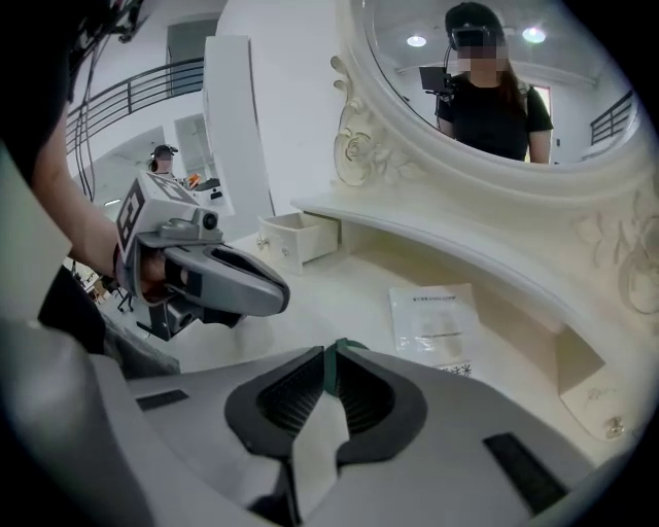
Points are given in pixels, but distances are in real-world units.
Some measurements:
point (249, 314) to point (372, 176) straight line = 12.5 inches.
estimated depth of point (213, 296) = 3.7 inches.
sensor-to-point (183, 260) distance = 3.4 inches.
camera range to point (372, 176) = 11.1 inches.
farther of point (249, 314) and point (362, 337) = Point (362, 337).
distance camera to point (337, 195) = 13.8 inches.
